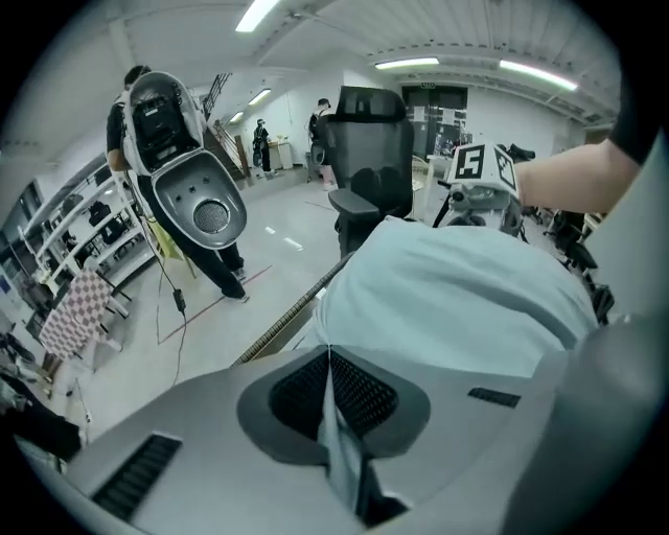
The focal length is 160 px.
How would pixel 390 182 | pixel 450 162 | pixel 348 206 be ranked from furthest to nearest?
pixel 450 162
pixel 390 182
pixel 348 206

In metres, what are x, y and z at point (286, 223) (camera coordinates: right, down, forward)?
(-0.567, -0.589, 1.965)

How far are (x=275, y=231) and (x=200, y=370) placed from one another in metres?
1.57

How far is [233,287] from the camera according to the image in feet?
3.57

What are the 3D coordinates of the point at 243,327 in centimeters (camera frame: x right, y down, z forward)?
(-59.9, 40.7, 96.2)

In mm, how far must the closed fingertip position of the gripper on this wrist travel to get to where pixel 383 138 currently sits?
894

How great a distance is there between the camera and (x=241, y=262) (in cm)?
131.9

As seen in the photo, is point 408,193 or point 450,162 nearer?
point 408,193

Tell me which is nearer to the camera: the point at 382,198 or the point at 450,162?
the point at 382,198

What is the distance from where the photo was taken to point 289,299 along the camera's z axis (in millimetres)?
1114

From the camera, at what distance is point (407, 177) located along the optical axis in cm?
74.3

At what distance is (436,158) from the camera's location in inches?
47.08

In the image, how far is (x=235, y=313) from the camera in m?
1.04

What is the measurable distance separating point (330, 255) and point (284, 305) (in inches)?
24.21

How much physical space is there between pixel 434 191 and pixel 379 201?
267.0 centimetres

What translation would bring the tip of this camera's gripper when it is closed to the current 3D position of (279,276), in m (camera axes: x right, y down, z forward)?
(-0.437, 0.015, 1.180)

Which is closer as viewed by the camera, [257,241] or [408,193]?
[408,193]

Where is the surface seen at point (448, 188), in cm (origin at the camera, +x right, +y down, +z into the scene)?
(54.7, -37.0, 58.2)

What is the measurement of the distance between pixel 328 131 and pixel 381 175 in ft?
1.08

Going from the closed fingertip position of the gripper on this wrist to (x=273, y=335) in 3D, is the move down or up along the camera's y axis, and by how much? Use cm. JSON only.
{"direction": "down", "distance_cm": 5.6}

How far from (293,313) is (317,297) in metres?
0.05

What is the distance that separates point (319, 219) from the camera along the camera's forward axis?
1947 mm

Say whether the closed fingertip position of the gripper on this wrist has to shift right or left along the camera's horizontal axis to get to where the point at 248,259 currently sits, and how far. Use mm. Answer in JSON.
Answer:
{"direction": "left", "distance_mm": 840}

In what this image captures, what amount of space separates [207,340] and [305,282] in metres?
0.85

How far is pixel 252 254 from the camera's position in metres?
1.55

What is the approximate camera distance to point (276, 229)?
186.6 cm

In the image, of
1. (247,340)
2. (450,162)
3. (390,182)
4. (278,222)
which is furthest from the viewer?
(278,222)
